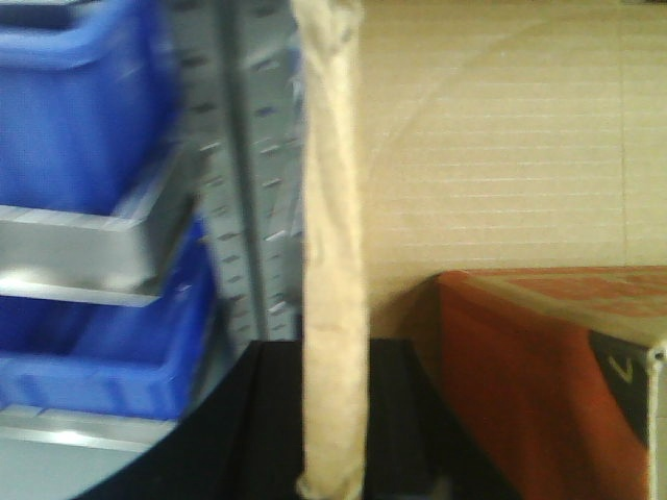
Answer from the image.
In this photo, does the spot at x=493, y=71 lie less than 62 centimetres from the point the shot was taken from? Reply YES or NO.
YES
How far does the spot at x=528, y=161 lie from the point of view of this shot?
approx. 25.5 centimetres
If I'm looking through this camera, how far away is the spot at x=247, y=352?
approx. 10.5 centimetres
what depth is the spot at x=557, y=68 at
approx. 25.1 centimetres
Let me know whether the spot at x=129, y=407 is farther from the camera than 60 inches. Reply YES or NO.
NO
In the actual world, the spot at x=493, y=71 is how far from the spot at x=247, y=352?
approx. 19.8 centimetres
